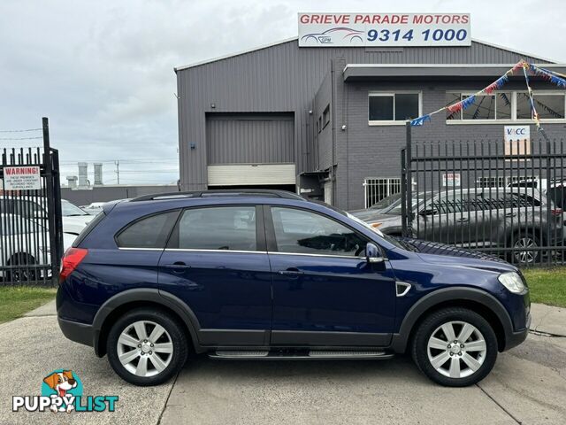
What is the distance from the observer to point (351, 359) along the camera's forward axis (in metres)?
3.78

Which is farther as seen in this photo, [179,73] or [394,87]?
[179,73]

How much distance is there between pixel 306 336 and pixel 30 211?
6.03 meters

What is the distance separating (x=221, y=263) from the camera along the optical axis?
3.74 m

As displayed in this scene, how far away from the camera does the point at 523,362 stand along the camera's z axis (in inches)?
170

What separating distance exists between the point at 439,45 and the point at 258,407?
72.3 ft

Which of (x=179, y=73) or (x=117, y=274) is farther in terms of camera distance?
(x=179, y=73)

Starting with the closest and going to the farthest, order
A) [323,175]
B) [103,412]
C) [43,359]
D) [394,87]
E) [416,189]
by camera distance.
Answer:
[103,412] < [43,359] < [416,189] < [394,87] < [323,175]

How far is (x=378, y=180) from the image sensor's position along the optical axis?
1546 cm

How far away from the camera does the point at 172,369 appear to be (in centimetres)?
382

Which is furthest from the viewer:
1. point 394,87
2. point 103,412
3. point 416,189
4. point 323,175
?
point 323,175

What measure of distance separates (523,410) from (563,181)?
19.8 ft

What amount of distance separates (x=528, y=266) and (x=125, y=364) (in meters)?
7.31

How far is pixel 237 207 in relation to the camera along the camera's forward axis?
3.96 m

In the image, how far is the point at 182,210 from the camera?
3.97 metres

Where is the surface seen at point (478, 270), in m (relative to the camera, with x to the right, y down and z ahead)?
(1.63, 0.49, 3.78)

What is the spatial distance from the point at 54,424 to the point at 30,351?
5.63 feet

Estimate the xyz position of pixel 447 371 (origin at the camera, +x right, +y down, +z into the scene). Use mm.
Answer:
(1379, 1327, 3770)

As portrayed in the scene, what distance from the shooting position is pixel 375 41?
21797mm

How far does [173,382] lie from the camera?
3908 mm

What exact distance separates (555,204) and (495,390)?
561 cm

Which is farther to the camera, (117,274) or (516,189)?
(516,189)

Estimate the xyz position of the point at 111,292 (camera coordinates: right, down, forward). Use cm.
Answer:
(-141, 66, 372)
